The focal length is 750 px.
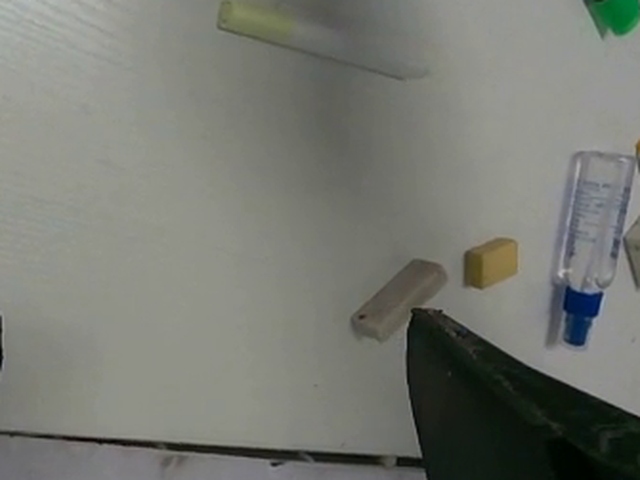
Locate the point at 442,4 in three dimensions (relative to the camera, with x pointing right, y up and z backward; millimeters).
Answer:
(62, 122, -398)

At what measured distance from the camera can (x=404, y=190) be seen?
409 mm

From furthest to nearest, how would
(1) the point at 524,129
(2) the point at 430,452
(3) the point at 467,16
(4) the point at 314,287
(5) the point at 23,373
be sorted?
1. (1) the point at 524,129
2. (3) the point at 467,16
3. (4) the point at 314,287
4. (5) the point at 23,373
5. (2) the point at 430,452

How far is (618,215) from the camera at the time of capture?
1.645 feet

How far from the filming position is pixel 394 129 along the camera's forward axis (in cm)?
39.4

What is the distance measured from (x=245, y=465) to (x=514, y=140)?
0.807ft

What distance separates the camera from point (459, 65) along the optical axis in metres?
0.42

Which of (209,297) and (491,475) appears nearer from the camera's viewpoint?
(491,475)

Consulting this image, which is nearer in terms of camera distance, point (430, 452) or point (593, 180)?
point (430, 452)

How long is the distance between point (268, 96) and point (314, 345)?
0.13 meters

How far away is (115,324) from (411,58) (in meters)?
0.20

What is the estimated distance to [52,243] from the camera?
0.939 feet

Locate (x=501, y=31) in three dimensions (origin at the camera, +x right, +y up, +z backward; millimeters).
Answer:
(100, 116, -432)

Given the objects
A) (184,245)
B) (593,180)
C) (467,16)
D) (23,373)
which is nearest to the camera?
(23,373)

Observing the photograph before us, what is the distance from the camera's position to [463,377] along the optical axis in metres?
0.12

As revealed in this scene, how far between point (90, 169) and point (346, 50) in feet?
0.45

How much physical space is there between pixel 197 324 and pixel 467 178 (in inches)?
7.34

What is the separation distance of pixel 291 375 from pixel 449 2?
0.21m

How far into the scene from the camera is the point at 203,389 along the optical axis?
0.35 meters

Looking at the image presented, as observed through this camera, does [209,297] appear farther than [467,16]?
No

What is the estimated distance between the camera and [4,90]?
10.28 inches

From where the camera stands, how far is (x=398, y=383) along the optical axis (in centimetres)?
44.3

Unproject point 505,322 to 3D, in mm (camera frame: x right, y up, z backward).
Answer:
(117, -53, -498)
